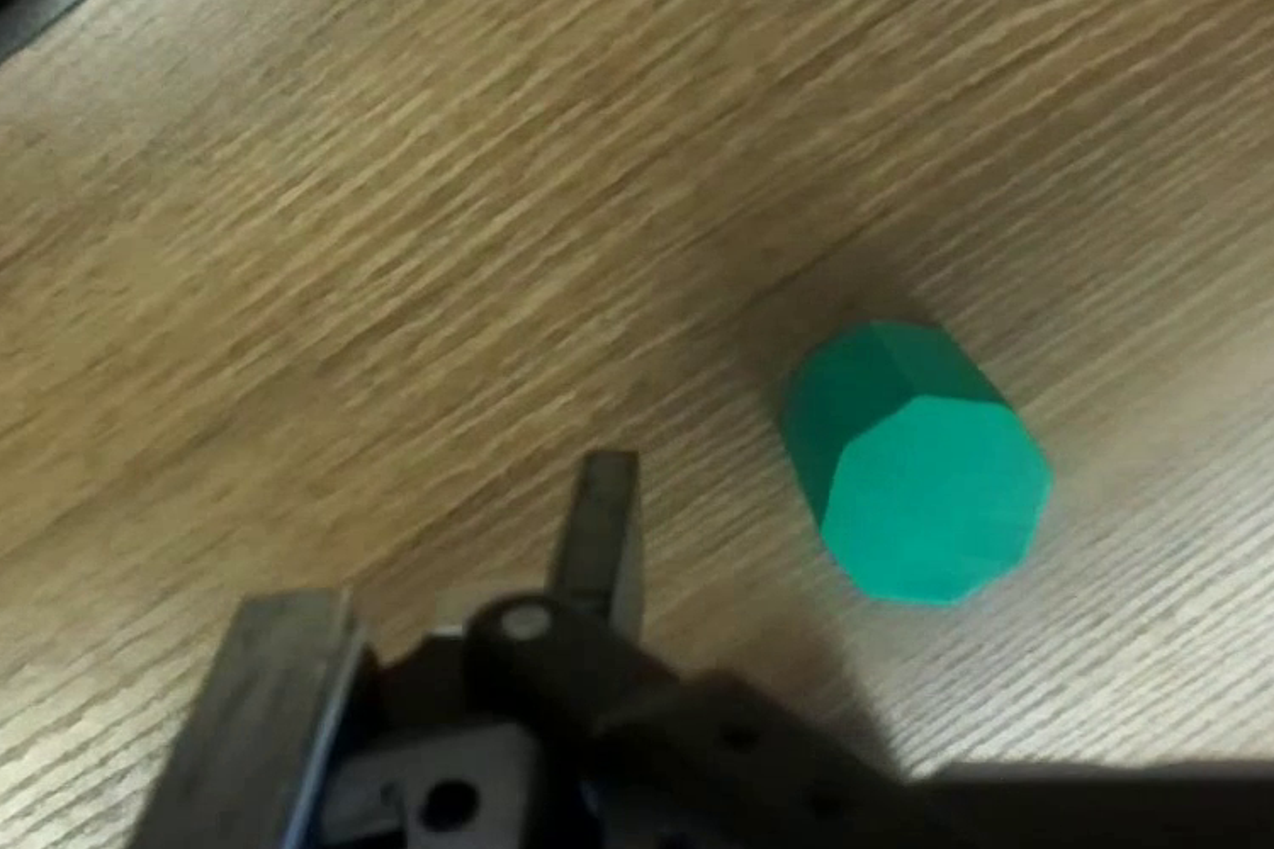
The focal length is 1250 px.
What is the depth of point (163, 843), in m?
0.087
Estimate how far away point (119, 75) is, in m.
0.203
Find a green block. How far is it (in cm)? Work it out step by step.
Location: (916, 455)
Edges: (817, 523), (1003, 399)
Apparent size = √((1003 − 817)² + (523 − 399)²) = 224 px
Actual size ≈ 3.6 cm
Depth = focal length × actual size / apparent size = 1250 × 3.6 / 224 = 20.1 cm
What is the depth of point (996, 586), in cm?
26.0
